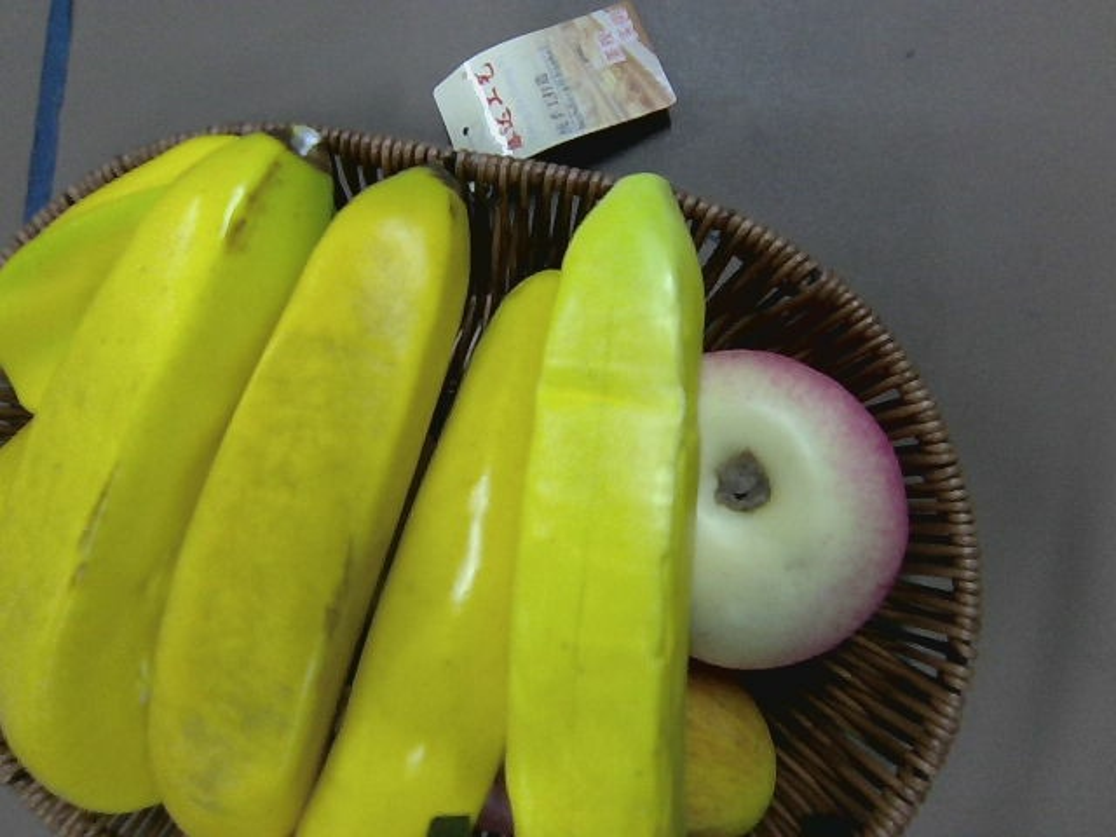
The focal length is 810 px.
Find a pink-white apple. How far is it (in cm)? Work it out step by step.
Pixel: (799, 539)
Opposite edges: (796, 662), (807, 367)
Span in pixels = √((807 - 796)² + (662 - 367)²) = 295 px
Real span ≈ 7.0 cm
Depth = focal length × real span / span in pixels = 810 × 7.0 / 295 = 19.2 cm
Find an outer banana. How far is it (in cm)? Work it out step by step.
Pixel: (304, 496)
Opposite edges: (212, 470), (395, 529)
Span in pixels = √((395 - 212)² + (529 - 470)²) = 192 px
Real span ≈ 3.9 cm
Depth = focal length × real span / span in pixels = 810 × 3.9 / 192 = 16.5 cm
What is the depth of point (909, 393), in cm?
21.5
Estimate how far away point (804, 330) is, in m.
0.227
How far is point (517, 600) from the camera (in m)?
0.153
